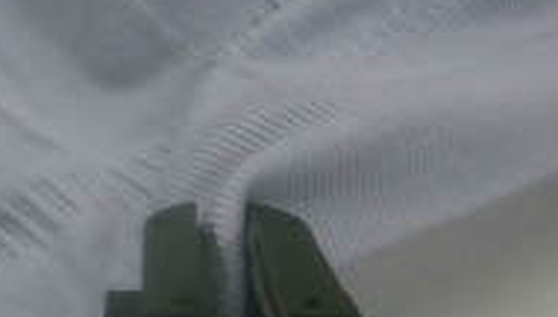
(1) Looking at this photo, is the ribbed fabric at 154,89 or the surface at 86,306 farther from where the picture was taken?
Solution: The ribbed fabric at 154,89.
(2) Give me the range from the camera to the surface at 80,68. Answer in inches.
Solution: 6.9 inches.
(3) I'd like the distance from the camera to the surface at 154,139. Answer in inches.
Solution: 6.4 inches.
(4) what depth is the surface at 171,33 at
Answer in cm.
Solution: 17.7 centimetres.
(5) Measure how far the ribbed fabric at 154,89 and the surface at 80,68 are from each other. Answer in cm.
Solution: 2.2 centimetres.
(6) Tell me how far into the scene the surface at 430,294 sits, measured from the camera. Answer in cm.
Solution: 18.5 centimetres.
